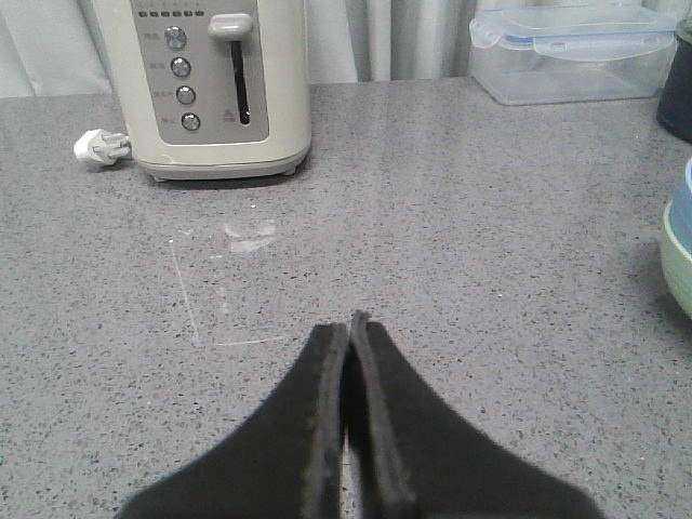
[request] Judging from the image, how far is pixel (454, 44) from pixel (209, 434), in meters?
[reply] 0.582 m
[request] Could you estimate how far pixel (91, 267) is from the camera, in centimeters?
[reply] 36.1 cm
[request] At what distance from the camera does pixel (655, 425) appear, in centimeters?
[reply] 25.8 cm
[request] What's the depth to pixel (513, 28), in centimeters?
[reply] 57.4 cm
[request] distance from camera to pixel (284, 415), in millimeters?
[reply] 79 mm
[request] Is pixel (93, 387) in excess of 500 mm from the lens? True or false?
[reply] False
